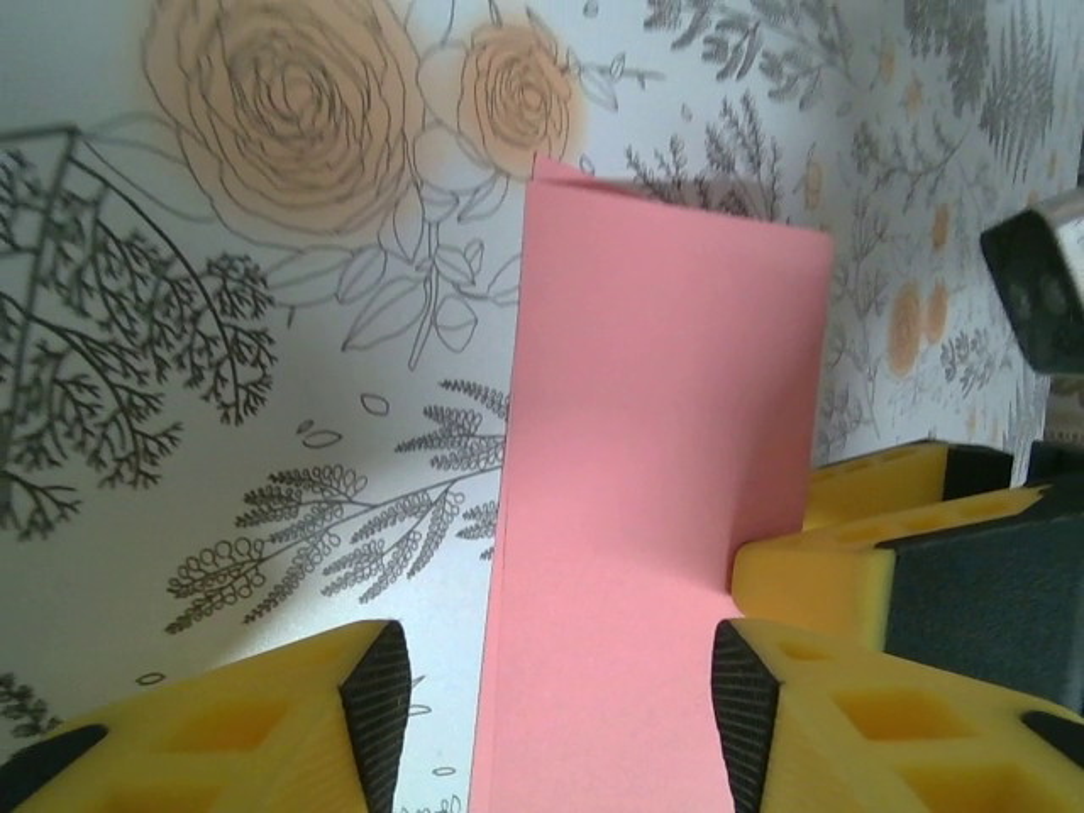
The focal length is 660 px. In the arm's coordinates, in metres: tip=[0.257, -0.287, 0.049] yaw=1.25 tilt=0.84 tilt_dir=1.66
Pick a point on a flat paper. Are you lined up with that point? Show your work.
Flat paper: pixel (661, 475)
Going straight down, the gripper lands at: (419, 580)
Offset right in the image ≈ 0.059 m
Offset up in the image ≈ 0.010 m
Image right, in the arm's axes = (cos(yaw), sin(yaw)) = (cos(1.25), sin(1.25)) = (0.315, 0.949)
Image up, in the arm's axes = (-sin(yaw), cos(yaw)) = (-0.949, 0.315)
Move = offset right * image right + offset up * image up = 0.059 * (0.315, 0.949) + 0.010 * (-0.949, 0.315) = (0.009, 0.059) m
New position = tip + move = (0.257, -0.287) + (0.009, 0.059) = (0.266, -0.228) m
Distance to move = sqrt(0.009^2 + 0.059^2) = 0.060 m
Lined up (within 0.02 m)? 0.060 >= 0.02, so no
